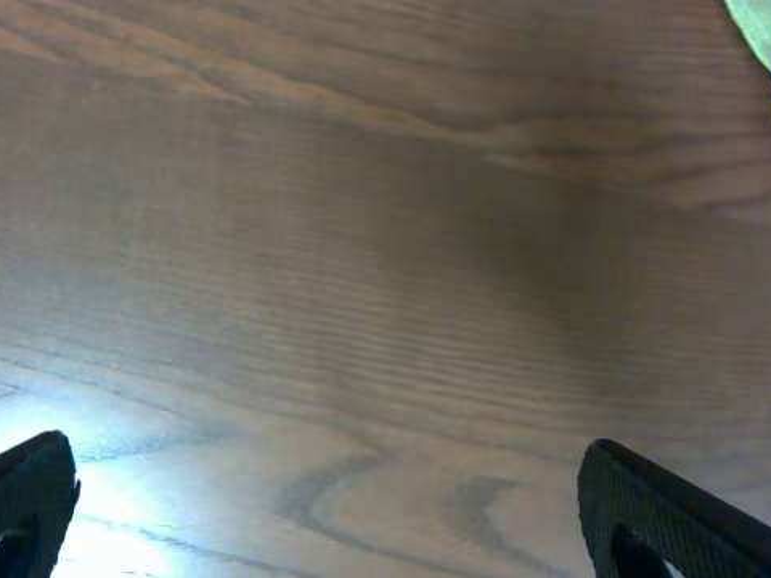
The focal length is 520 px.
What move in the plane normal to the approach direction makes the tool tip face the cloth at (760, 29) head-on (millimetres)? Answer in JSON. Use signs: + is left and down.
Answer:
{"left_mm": -275, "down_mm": -83}
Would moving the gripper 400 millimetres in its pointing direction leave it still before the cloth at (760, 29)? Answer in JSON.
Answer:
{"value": false}
